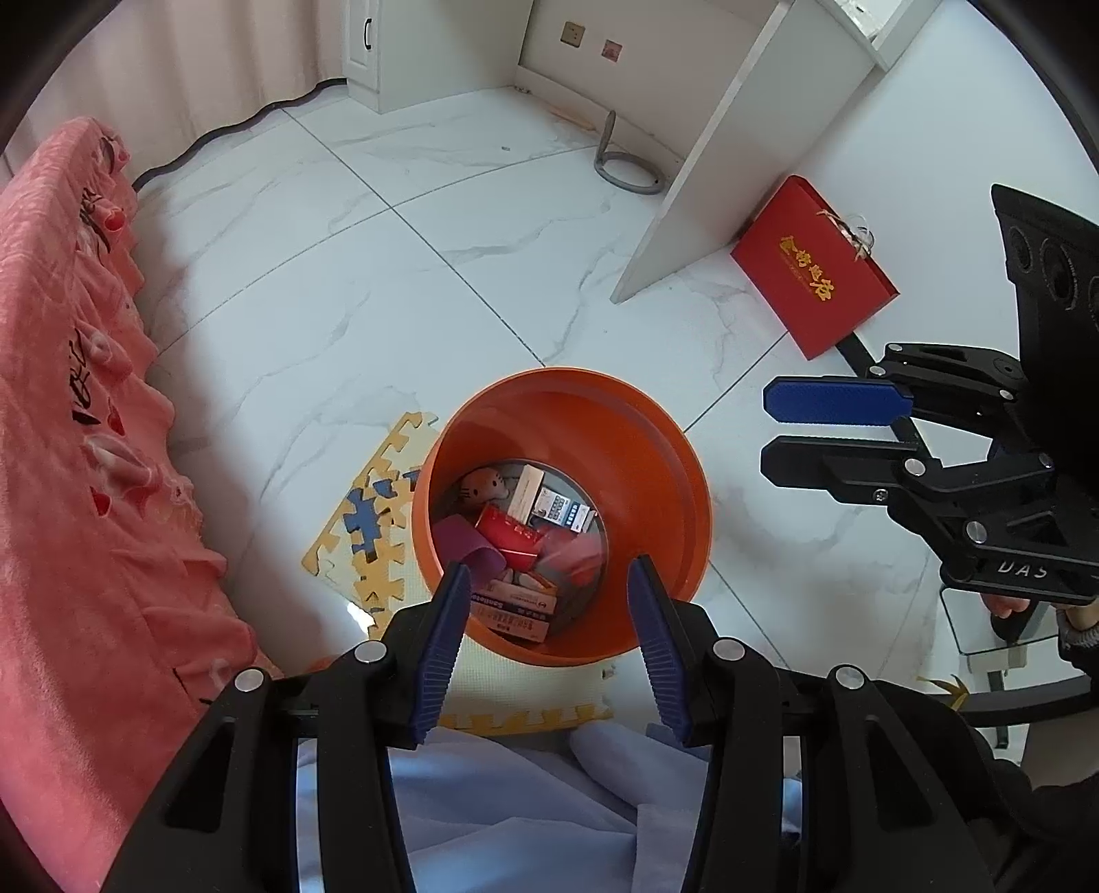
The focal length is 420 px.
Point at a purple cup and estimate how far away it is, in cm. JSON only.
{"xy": [468, 543], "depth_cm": 50.5}
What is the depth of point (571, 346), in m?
0.754
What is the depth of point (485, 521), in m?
0.522
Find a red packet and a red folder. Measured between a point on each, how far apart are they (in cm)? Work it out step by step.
Red packet: pixel (507, 540), depth ≈ 52.1 cm
Red folder: pixel (814, 265), depth ≈ 73.7 cm
Gap across the image ≈ 86.7 cm
Depth gap = 73.7 − 52.1 = 21.6 cm
Distance = √(gap across the image² + depth gap²) = √(86.7² + 21.6²) = 89.4 cm
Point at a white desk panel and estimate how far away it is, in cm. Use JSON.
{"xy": [722, 159], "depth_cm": 48.8}
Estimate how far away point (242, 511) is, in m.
0.547
